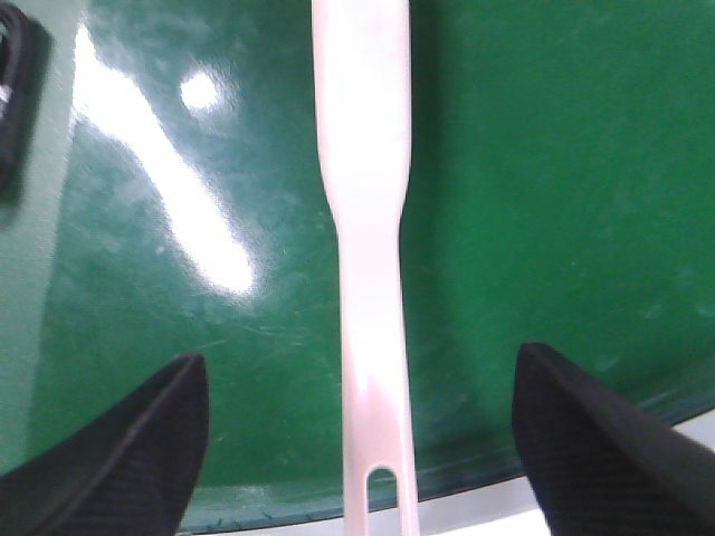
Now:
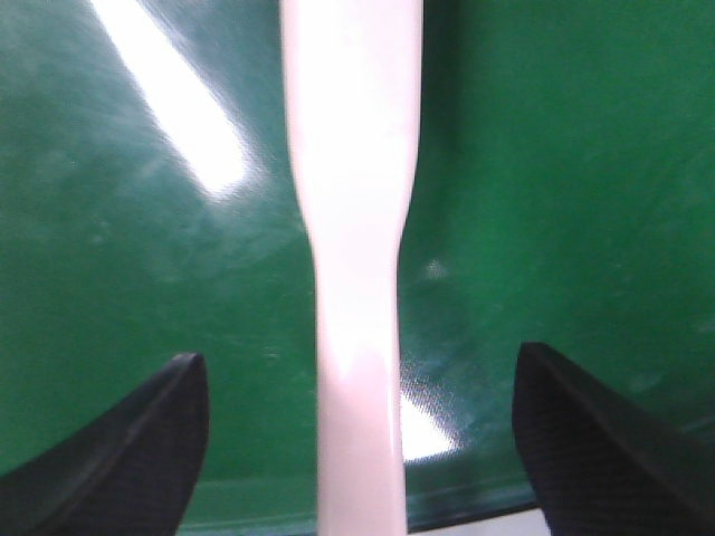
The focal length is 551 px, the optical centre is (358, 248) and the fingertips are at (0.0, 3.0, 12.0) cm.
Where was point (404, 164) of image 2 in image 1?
[400, 163]
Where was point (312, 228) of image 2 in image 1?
[337, 215]
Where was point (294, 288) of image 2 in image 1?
[316, 286]
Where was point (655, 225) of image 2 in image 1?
[599, 230]
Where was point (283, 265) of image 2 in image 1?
[308, 266]
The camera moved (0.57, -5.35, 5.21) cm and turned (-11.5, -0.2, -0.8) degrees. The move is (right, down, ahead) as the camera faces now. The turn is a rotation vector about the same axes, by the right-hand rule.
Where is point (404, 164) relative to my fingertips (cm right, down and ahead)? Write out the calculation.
In image 1: (400, 163)
Lens distortion: small
Corrected for the turn = (400, 163) rotated by (11.5, 0.2, 0.8) degrees = (406, 45)
Shift in y = 45 - 164 = -119 px
Pixels from centre = 45 - 248 = -203 px
Depth = (focal length * move down - pixels from centre * move ahead) / shift = (551 * (-5.35) - (-203) * 5.21) / (-119) = (-2947.85 - (-1057.63)) / (-119) = -1890.22 / (-119) = 15.9 cm
Right of the camera = (x - centre x) * depth / focal length = (404 - 358) * 15.9 / 551 = 1.3 cm
Down from the camera = (y - centre y) * depth / focal length = (164 - 248) * 15.9 / 551 = -2.4 cm
From the fingertips = (right, down, depth) - fingertips = (1.3, -2.4, 15.9) - (0.0, 3.0, 12.0) = (1.3, -5.4, 3.9) cm
Between the fingers? no
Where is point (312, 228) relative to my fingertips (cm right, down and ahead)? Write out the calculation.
In image 1: (337, 215)
Lens distortion: small
Corrected for the turn = (337, 215) rotated by (11.5, 0.2, 0.8) degrees = (340, 101)
Shift in y = 101 - 228 = -127 px
Pixels from centre = 101 - 248 = -147 px
Depth = (focal length * move down - pixels from centre * move ahead) / shift = (551 * (-5.35) - (-147) * 5.21) / (-127) = (-2947.85 - (-765.87)) / (-127) = -2181.98 / (-127) = 17.2 cm
Right of the camera = (x - centre x) * depth / focal length = (312 - 358) * 17.2 / 551 = -1.4 cm
Down from the camera = (y - centre y) * depth / focal length = (228 - 248) * 17.2 / 551 = -0.6 cm
From the fingertips = (right, down, depth) - fingertips = (-1.4, -0.6, 17.2) - (0.0, 3.0, 12.0) = (-1.4, -3.6, 5.2) cm
Between the fingers? no
